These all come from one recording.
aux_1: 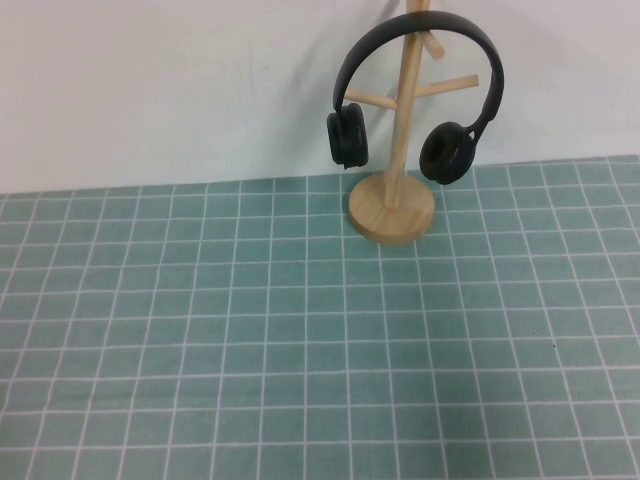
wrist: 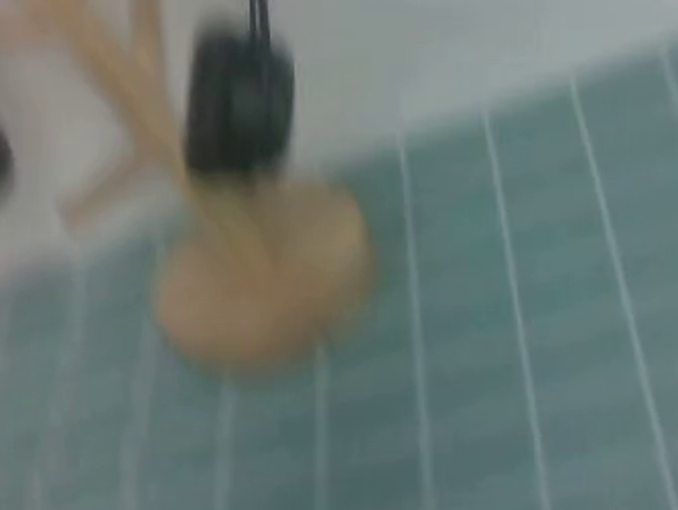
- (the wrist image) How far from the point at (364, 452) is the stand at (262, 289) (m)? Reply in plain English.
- The 3D distance between the stand at (262, 289) and the point at (364, 452) comes to 0.082 m.
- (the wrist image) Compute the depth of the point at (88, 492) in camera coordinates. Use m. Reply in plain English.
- From where the picture was taken, the point at (88, 492) is about 0.439 m away.
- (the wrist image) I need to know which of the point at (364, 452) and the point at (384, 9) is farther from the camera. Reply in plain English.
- Of the two, the point at (364, 452) and the point at (384, 9), the farther is the point at (384, 9).
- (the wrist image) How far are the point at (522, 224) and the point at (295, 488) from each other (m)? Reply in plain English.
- Straight-line distance, the point at (522, 224) to the point at (295, 488): 0.126 m.
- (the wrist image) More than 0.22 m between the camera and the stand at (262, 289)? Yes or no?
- yes
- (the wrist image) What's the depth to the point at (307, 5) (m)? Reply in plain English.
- The depth of the point at (307, 5) is 0.527 m.
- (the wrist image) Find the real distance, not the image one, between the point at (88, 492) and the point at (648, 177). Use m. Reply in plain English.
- The point at (648, 177) lies at a distance from the point at (88, 492) of about 0.229 m.
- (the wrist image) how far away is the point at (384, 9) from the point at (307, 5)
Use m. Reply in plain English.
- The point at (307, 5) and the point at (384, 9) sit about 0.033 m from each other.
